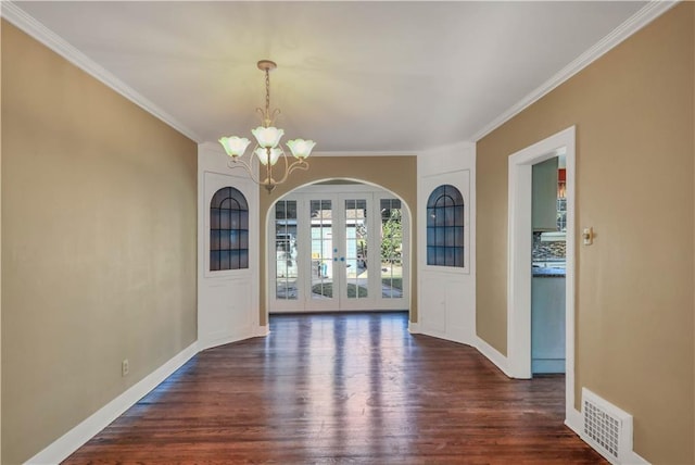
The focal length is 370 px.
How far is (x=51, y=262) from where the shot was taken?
2141 millimetres

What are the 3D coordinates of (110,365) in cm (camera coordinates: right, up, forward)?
(-174, -98, 269)

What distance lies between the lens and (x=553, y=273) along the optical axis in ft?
11.6

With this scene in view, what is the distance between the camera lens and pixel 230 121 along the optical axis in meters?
3.58

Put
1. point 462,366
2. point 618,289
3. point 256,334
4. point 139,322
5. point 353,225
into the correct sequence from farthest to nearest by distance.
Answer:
point 353,225
point 256,334
point 462,366
point 139,322
point 618,289

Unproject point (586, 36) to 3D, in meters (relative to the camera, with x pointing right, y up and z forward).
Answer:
(1.38, 1.13, 2.11)

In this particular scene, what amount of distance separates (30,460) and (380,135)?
12.5 ft

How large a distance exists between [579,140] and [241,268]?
3.90 meters

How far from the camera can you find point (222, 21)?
1.94m

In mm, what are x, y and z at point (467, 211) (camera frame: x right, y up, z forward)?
(1472, 260, 4496)

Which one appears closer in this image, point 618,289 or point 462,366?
point 618,289

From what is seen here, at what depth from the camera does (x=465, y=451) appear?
2.31 metres

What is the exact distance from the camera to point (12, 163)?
6.20 ft

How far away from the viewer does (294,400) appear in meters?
3.00

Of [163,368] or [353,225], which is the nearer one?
[163,368]

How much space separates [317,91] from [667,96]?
214cm

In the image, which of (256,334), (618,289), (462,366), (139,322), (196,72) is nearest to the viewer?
(618,289)

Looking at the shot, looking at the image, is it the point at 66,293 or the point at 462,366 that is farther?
the point at 462,366

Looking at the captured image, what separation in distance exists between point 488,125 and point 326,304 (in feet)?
13.1

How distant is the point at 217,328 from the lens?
4.52 meters

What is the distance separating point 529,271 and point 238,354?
321 cm

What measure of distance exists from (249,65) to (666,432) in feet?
10.3

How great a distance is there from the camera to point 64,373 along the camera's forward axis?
2.25 meters
